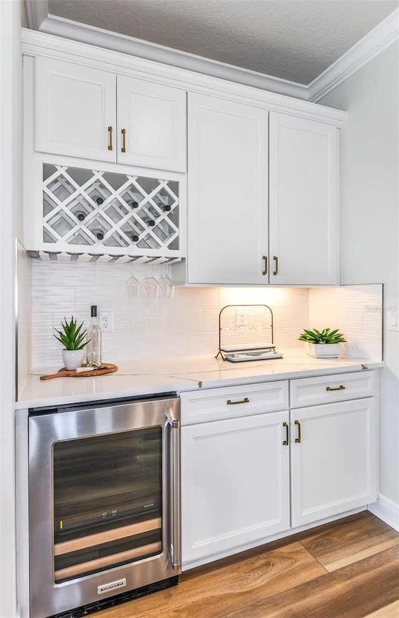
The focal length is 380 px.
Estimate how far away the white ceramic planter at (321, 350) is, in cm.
236.7
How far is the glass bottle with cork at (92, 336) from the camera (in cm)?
206.4
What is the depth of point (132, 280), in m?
2.211
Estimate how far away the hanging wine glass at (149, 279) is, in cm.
221.1
